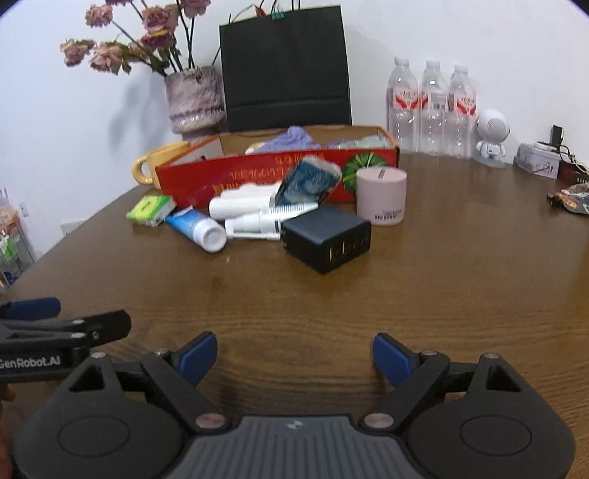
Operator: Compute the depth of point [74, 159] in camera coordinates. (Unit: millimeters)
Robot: about 809 millimeters
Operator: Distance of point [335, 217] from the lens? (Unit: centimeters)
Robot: about 24.5 centimeters
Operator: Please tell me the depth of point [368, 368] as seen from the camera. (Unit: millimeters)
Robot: about 146 millimeters
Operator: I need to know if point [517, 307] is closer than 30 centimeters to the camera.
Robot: yes
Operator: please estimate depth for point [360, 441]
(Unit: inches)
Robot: about 1.8 inches
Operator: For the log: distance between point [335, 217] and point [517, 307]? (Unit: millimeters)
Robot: about 171 millimeters
